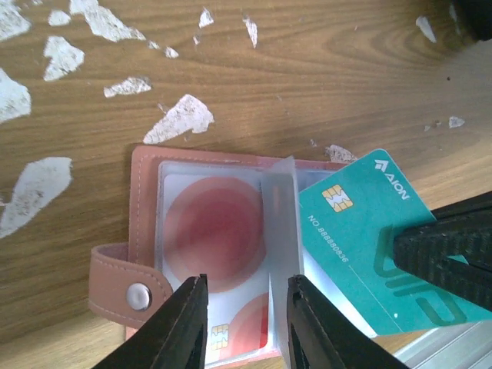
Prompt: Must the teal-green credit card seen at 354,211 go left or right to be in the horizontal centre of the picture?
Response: left

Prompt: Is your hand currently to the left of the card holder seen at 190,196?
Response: No

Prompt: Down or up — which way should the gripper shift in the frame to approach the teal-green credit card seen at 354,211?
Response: up

